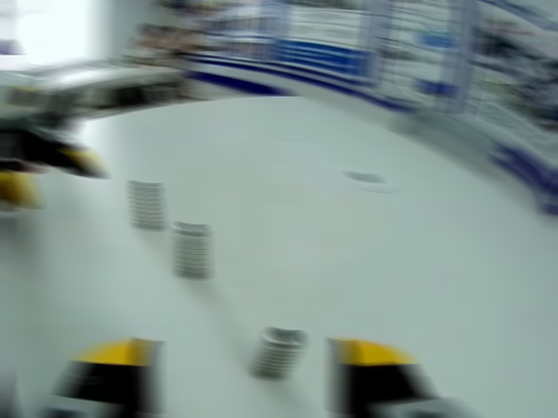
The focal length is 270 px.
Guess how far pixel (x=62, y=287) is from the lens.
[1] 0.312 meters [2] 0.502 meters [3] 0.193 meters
[3]
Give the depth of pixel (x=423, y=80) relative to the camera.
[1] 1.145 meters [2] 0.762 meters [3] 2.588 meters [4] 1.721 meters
[4]
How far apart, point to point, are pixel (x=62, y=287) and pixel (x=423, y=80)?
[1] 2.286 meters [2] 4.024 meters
[1]
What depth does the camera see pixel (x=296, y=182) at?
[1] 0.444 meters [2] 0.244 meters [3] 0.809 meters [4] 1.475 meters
[1]
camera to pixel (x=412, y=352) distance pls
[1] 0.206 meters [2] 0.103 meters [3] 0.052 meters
[1]
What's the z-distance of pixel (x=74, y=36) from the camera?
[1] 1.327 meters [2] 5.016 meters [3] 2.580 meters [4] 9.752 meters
[3]
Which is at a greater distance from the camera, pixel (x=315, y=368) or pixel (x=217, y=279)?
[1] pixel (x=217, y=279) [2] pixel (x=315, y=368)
[1]
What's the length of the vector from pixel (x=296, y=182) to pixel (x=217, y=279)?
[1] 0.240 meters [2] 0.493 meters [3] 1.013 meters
[1]
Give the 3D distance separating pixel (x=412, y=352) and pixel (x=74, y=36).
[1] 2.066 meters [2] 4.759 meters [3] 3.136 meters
[2]
